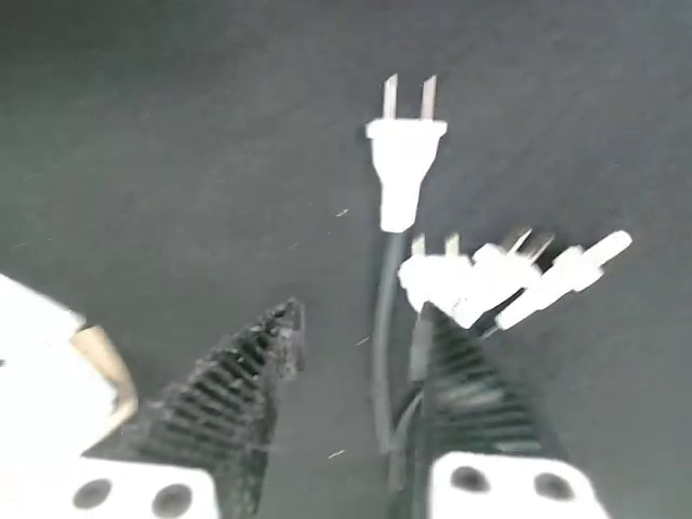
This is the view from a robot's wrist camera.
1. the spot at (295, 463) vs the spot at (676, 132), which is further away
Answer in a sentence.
That would be the spot at (295, 463).
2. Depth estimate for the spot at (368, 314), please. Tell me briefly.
0.215 m from the camera.
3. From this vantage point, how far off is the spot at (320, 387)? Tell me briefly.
Close to 0.234 m.
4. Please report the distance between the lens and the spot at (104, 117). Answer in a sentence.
The spot at (104, 117) sits about 0.176 m away.
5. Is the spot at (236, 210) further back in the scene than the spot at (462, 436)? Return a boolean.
true
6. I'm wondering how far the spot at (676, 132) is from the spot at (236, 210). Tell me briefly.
Roughly 0.164 m.
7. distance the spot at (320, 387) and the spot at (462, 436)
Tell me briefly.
Close to 0.155 m.
